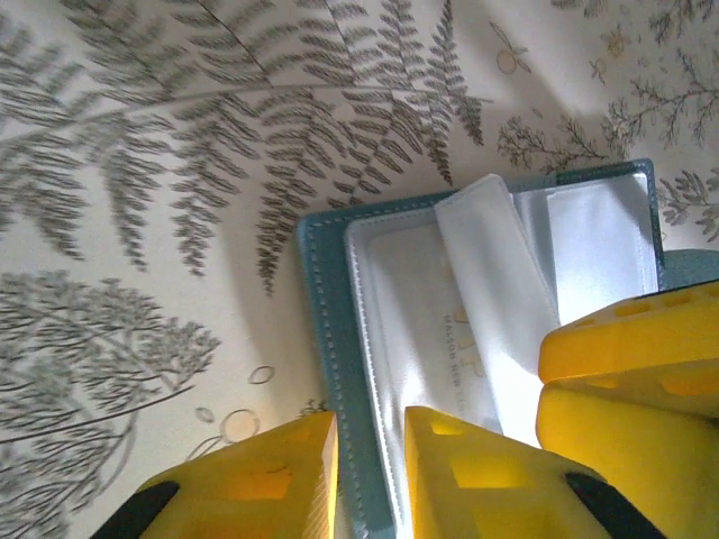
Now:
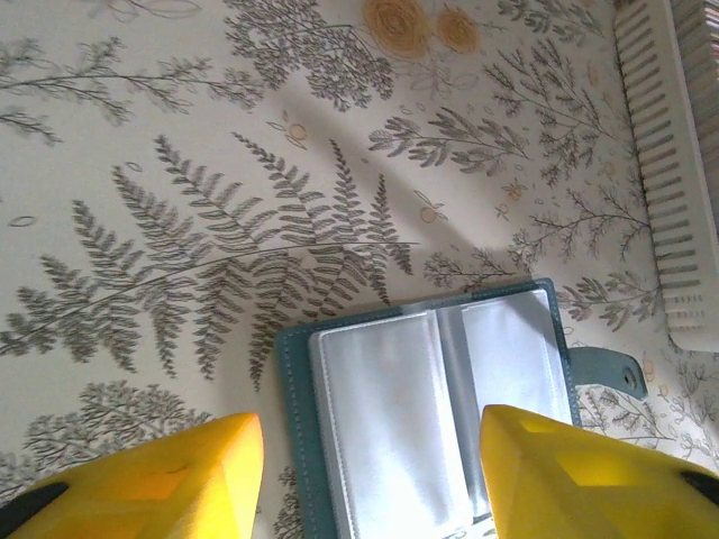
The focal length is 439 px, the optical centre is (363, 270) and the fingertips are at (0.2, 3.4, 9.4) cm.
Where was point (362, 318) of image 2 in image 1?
[415, 203]
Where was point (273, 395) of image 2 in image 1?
[292, 302]
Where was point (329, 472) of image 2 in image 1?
[376, 423]
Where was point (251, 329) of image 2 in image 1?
[259, 204]
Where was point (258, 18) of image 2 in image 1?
out of view
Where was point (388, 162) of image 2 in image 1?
out of view
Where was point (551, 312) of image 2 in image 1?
[649, 203]
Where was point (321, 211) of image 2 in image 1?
[362, 37]
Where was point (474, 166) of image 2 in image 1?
[569, 1]
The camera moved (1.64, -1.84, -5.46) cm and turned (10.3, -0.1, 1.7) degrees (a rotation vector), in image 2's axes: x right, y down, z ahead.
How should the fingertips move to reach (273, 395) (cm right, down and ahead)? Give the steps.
Match in image 1: (292, 302)
Lens distortion: small
Without the rotation = (292, 302) rotated by (-10.3, 0.1, -1.7) degrees = (293, 385)
Parallax in x = 293 - 273 = 20 px
Pixels from centre = 293 - 363 = -70 px
Depth = (focal length * move right - pixels from centre * move ahead) / parallax = (439 * 1.64 - (-70) * (-5.46)) / 20 = (719.96 - 382.2) / 20 = 337.76 / 20 = 16.9 cm
Right of the camera = (x - centre x) * depth / focal length = (273 - 363) * 16.9 / 439 = -3.5 cm
Down from the camera = (y - centre y) * depth / focal length = (395 - 270) * 16.9 / 439 = 4.8 cm
From the fingertips = (right, down, depth) - fingertips = (-3.5, 4.8, 16.9) - (0.2, 3.4, 9.4) = (-3.7, 1.4, 7.5) cm
Is that point where the fingertips would close? no
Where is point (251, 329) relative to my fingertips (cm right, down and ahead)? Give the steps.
Match in image 1: (259, 204)
Lens distortion: small
Without the rotation = (259, 204) rotated by (-10.3, 0.1, -1.7) degrees = (260, 286)
Parallax in y = 286 - 329 = -43 px
Pixels from centre = 286 - 270 = 16 px
Depth = (focal length * move down - pixels from centre * move ahead) / parallax = (439 * (-1.84) - 16 * (-5.46)) / (-43) = (-807.76 - (-87.36)) / (-43) = -720.4 / (-43) = 16.8 cm
Right of the camera = (x - centre x) * depth / focal length = (251 - 363) * 16.8 / 439 = -4.3 cm
Down from the camera = (y - centre y) * depth / focal length = (329 - 270) * 16.8 / 439 = 2.3 cm
From the fingertips = (right, down, depth) - fingertips = (-4.3, 2.3, 16.8) - (0.2, 3.4, 9.4) = (-4.5, -1.1, 7.4) cm
Is that point where the fingertips would close? no
